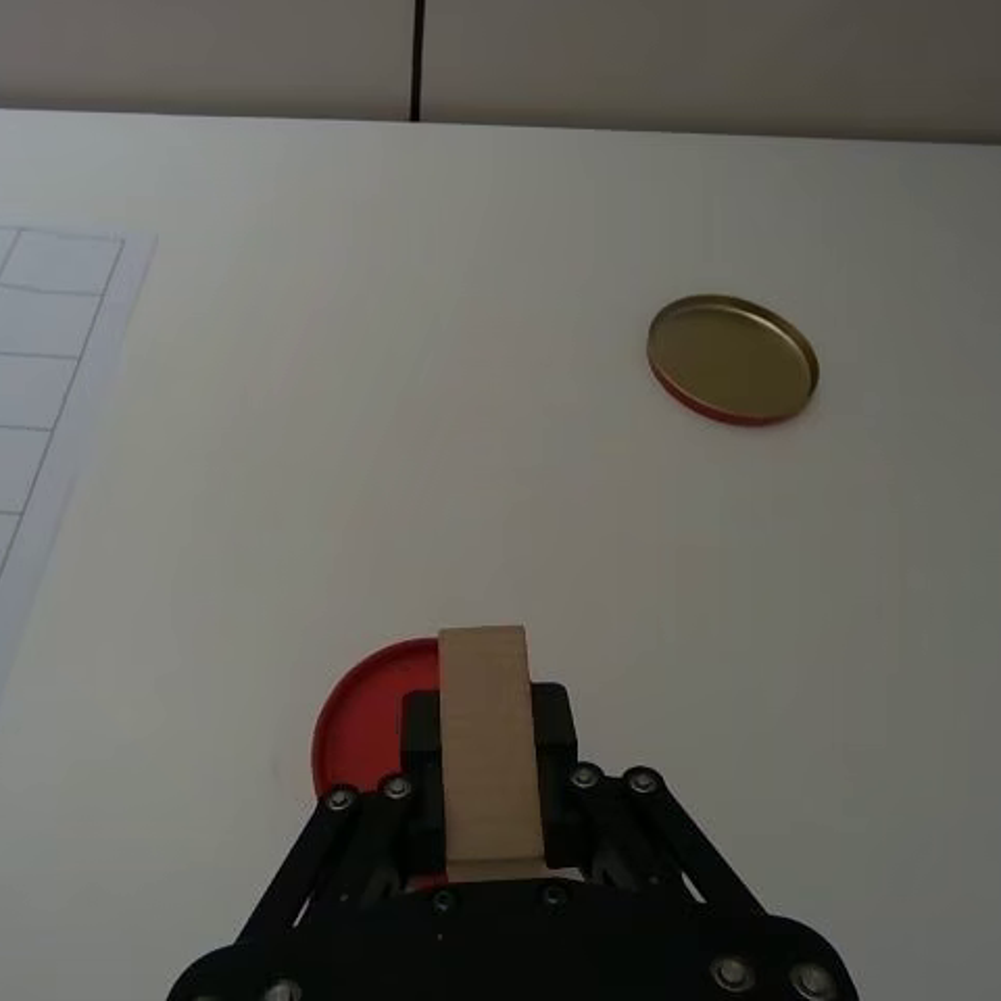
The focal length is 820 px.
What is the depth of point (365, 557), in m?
0.27
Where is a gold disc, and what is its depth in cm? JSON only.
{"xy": [733, 359], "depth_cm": 32.4}
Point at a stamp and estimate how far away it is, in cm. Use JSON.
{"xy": [486, 741], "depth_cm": 16.7}
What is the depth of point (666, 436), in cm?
30.3
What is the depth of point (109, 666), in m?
0.24
